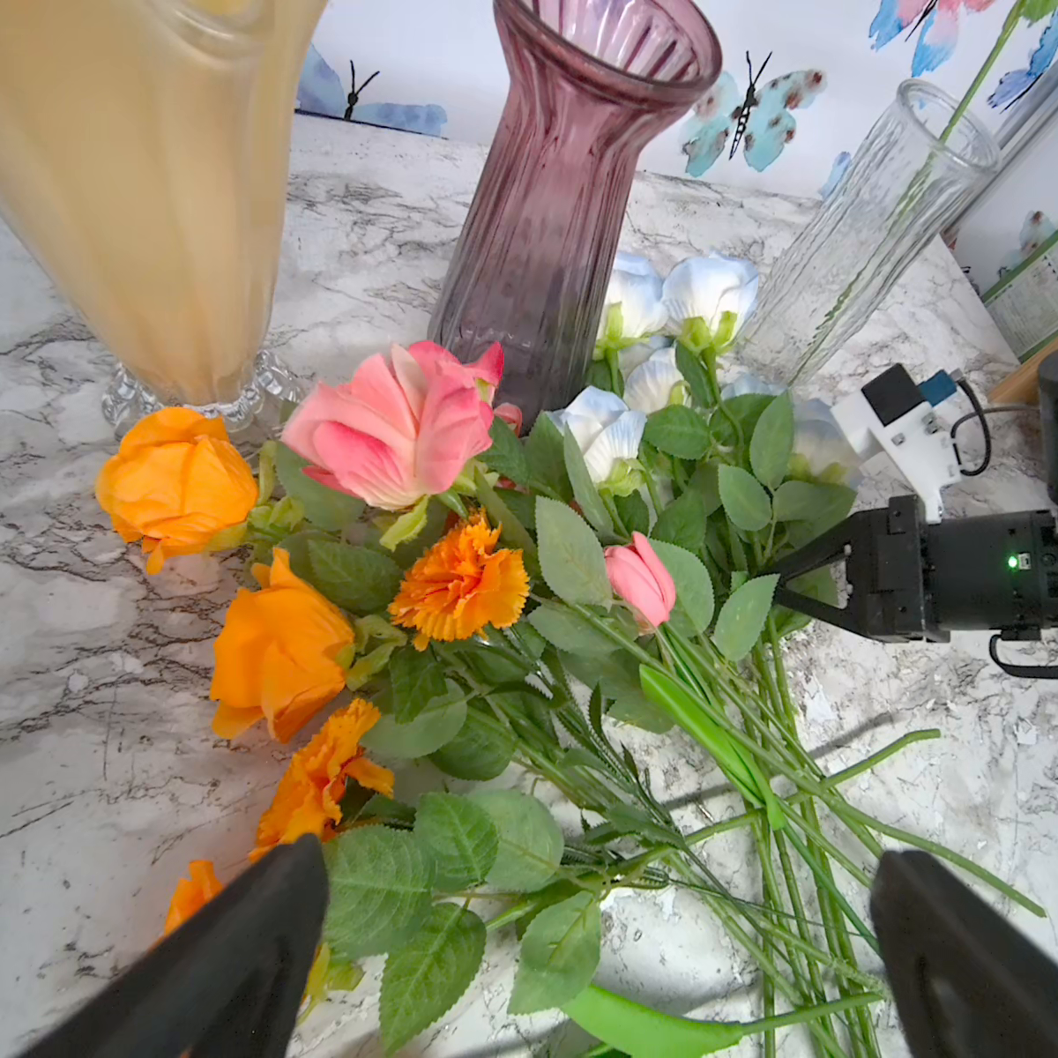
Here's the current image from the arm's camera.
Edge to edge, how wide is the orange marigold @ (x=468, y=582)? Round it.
Somewhere near 2 inches.

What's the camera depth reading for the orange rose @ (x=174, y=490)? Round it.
Somewhere near 10 inches.

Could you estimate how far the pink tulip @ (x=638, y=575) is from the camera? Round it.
It's 11 inches away.

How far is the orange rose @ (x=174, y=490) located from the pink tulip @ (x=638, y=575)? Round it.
I get 8 inches.

